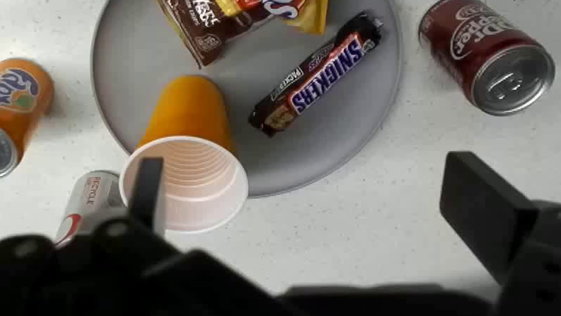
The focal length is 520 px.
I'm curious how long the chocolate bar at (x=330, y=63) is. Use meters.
0.135
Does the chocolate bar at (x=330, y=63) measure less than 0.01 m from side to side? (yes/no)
no
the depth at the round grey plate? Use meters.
0.446
